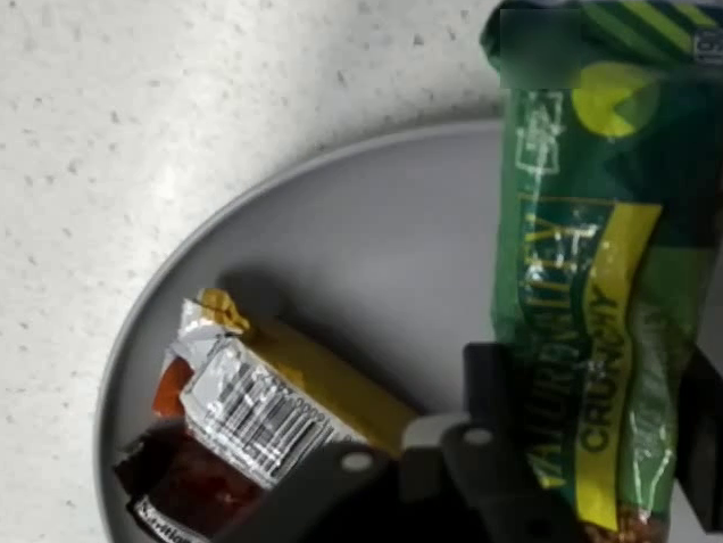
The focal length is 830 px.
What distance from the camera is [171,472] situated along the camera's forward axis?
0.238m

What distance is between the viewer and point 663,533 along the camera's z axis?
0.500 ft

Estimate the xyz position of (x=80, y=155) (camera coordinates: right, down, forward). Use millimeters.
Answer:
(-76, -31, 236)

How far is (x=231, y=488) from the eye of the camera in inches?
9.48

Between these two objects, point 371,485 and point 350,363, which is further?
point 350,363

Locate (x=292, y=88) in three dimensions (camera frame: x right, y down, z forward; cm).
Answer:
(-1.7, -4.6, 21.3)

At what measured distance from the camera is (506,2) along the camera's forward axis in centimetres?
14.0

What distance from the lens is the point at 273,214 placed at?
225mm

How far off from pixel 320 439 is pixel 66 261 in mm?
94

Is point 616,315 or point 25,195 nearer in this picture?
point 616,315

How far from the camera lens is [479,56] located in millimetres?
198

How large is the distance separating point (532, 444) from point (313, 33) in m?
0.113

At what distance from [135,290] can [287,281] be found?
0.161 ft

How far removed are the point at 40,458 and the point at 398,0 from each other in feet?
0.634

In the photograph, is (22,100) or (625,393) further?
(22,100)

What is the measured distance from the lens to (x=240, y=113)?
219 mm

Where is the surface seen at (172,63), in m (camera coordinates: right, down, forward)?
(-0.047, -0.052, 0.219)

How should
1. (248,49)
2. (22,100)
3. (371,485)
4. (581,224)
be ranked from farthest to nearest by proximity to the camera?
(22,100), (248,49), (581,224), (371,485)

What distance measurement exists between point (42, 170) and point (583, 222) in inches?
6.44

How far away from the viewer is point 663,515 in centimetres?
15.1

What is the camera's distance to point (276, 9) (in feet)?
0.677

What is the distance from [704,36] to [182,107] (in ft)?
0.446

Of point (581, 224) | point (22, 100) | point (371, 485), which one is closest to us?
point (371, 485)
